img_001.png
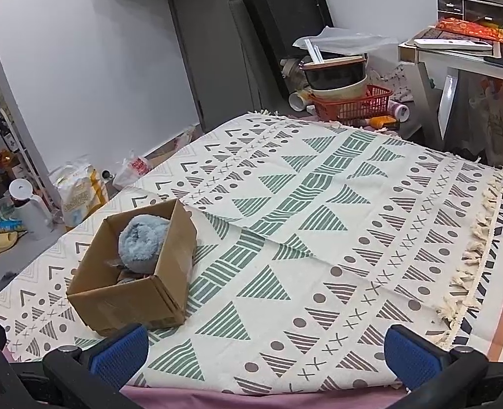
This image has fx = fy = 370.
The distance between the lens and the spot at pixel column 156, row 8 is 66.1 inches.
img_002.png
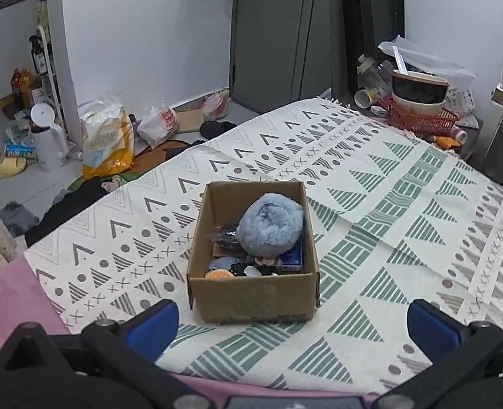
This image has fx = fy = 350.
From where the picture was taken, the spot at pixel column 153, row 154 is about 61.2 inches away.
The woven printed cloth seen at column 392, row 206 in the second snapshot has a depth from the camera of 25.0 inches.
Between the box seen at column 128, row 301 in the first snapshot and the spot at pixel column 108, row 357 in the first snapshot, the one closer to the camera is the spot at pixel column 108, row 357 in the first snapshot.
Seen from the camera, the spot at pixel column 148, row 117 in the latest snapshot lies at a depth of 61.8 inches.
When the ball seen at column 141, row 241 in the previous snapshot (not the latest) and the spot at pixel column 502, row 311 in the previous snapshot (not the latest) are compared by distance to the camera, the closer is the spot at pixel column 502, row 311 in the previous snapshot (not the latest).
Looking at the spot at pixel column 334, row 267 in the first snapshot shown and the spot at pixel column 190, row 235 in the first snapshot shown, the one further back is the spot at pixel column 190, row 235 in the first snapshot shown.
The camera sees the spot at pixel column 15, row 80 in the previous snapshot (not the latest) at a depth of 50.5 inches.
